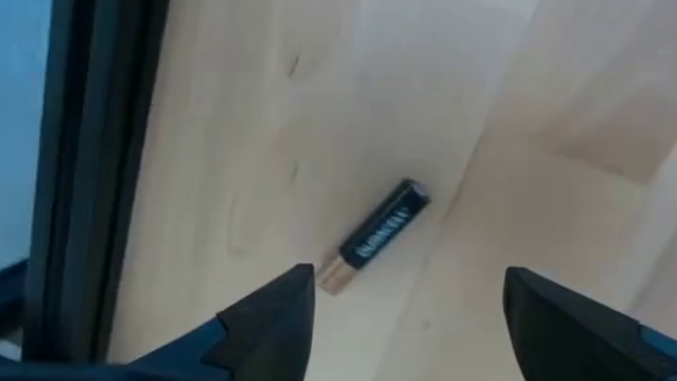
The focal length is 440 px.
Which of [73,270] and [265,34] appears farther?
[73,270]

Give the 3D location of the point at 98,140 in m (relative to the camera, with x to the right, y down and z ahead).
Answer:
(-0.072, -0.015, 0.135)

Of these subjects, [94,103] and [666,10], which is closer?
[666,10]

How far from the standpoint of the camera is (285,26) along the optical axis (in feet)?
0.42

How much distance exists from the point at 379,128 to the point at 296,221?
40mm

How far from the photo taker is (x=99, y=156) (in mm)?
137

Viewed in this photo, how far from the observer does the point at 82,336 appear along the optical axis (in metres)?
0.16

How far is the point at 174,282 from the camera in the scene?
6.15 inches

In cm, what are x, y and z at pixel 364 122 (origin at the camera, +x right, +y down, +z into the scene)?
(0.8, -2.0, 12.9)

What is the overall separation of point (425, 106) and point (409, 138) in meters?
0.01

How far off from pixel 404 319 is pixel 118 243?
0.331 feet

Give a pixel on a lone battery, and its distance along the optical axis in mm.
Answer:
[375, 239], 132 mm

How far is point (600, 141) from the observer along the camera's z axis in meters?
0.12

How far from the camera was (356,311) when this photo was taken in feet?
0.47

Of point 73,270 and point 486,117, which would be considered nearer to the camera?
point 486,117

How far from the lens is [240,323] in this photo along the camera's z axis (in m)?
0.07

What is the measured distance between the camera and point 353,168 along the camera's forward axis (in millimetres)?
133

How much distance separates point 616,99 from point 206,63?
11.5cm
